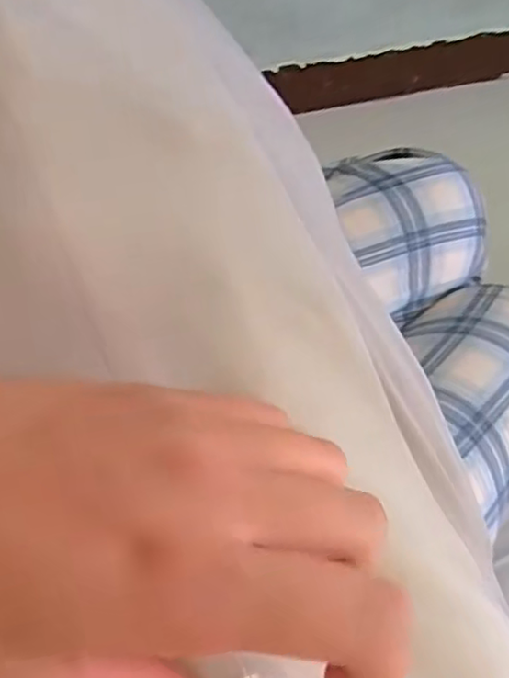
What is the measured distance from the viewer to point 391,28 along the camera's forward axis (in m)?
0.91

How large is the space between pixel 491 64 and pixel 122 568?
104.9 centimetres

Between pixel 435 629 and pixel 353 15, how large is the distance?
0.87 meters

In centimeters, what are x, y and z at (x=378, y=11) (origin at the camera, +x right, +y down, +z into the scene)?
(16.7, -43.5, 88.3)

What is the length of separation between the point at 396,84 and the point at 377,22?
122mm

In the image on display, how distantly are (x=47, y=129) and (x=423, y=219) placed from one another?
25.3cm

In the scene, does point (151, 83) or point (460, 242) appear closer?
point (151, 83)

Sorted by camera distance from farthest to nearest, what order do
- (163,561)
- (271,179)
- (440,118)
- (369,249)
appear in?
(440,118) > (369,249) > (271,179) > (163,561)

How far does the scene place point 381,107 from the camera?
103.8cm

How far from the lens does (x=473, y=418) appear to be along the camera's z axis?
35.2 cm

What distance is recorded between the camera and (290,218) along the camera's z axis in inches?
9.35

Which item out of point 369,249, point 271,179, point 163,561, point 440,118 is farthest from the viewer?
point 440,118

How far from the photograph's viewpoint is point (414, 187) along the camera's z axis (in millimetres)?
417

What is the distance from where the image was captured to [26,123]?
23.0cm

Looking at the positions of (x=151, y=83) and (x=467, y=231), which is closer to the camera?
(x=151, y=83)

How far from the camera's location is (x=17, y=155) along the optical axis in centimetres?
22.7

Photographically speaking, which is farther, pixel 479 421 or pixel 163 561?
pixel 479 421

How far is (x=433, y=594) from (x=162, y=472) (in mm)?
109

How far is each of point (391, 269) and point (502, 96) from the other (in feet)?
2.55

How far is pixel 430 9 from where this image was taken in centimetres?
88.6

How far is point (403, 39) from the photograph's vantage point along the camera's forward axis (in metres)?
0.92

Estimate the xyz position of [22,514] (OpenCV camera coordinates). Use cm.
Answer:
(-4.2, 3.3, 11.8)

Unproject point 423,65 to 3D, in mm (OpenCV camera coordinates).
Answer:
(253, -405, 974)
